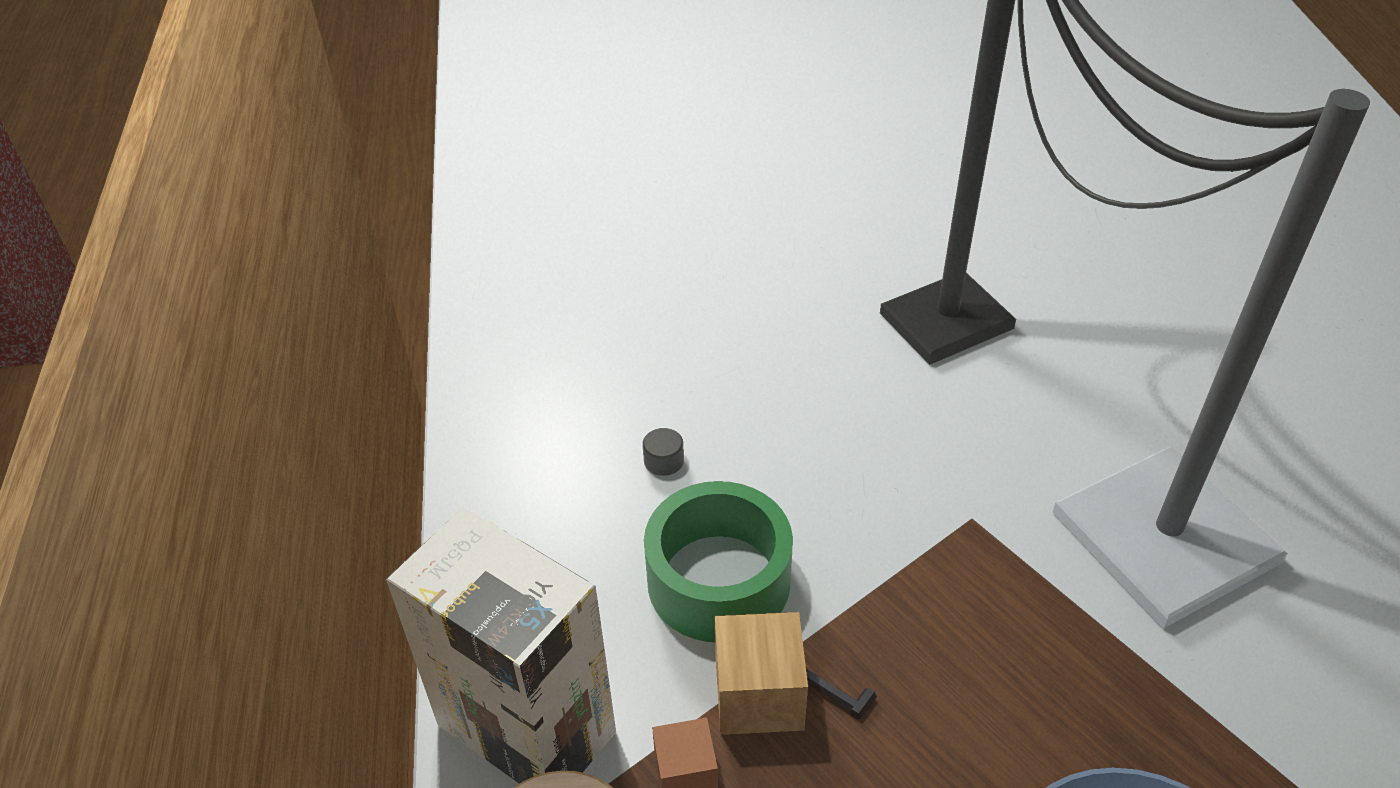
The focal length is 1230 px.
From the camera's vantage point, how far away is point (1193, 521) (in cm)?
85.1

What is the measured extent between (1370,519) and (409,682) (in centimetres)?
125.1

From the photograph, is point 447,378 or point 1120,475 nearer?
point 1120,475

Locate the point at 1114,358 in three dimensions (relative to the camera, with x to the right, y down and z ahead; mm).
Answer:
(333, -29, 984)

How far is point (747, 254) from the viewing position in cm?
108.2

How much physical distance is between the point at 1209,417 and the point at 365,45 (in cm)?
255.0

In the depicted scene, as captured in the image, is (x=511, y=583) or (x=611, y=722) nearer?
(x=511, y=583)

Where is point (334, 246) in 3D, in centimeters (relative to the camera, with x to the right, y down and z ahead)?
(-45.2, -18.3, 151.7)

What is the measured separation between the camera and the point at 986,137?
87.5 centimetres

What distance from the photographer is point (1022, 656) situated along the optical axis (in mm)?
797

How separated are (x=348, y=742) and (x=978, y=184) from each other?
2.911 ft

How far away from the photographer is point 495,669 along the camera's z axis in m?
0.640

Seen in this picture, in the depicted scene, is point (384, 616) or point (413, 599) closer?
point (413, 599)

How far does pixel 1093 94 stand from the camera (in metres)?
1.245

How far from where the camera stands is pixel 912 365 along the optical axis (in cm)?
98.3

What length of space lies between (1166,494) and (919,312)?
0.245 metres

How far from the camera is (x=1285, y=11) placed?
53.13 inches

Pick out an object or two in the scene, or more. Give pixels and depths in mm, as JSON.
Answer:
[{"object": "block", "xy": [760, 673], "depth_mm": 732}]
